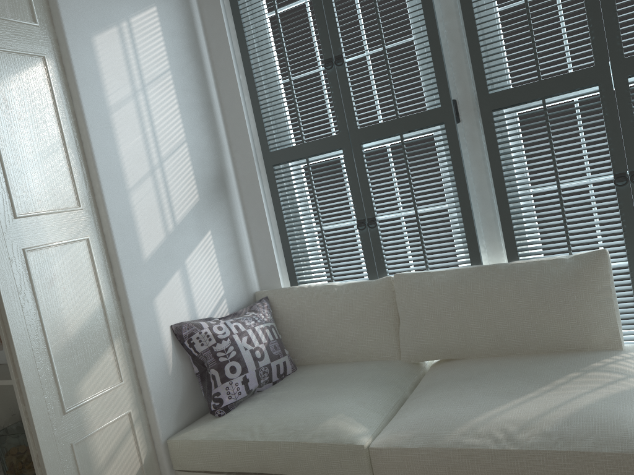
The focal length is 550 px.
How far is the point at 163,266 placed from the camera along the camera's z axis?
2066mm

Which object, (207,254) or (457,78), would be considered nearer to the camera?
(457,78)

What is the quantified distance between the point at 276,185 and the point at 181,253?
542 mm

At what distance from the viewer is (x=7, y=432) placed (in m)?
1.98

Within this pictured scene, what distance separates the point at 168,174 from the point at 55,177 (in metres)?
0.48

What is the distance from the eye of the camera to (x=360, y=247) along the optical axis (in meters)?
2.32

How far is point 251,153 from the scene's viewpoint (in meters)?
2.51

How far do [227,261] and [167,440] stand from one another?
78cm

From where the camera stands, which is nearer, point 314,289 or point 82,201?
point 82,201

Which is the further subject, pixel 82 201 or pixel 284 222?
pixel 284 222

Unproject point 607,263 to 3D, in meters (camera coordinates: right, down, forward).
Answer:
(0.97, 0.09, 1.84)

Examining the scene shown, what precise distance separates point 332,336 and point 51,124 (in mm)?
1305

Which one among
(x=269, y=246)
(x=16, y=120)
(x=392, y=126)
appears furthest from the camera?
(x=269, y=246)

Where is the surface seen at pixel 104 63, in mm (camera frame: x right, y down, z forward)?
(-758, -623, 1962)

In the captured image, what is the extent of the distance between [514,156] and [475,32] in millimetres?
468

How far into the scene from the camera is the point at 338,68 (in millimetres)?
2231

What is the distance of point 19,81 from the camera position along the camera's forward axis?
1699 millimetres

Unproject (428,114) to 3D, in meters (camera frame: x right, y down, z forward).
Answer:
(0.43, -0.47, 2.09)

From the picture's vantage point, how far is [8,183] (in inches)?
63.5

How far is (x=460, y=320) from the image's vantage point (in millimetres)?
2014

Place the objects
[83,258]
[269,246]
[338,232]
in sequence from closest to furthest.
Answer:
[83,258] → [338,232] → [269,246]

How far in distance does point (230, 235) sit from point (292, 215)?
0.30 m

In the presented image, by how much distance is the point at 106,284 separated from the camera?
187 cm
